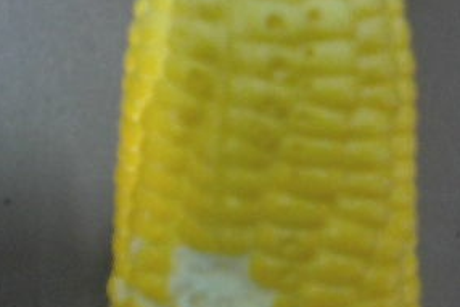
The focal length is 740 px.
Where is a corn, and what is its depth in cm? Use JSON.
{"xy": [264, 301], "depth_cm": 9.7}
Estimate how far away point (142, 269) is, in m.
0.100
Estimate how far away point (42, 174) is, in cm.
13.8
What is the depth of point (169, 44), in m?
0.095
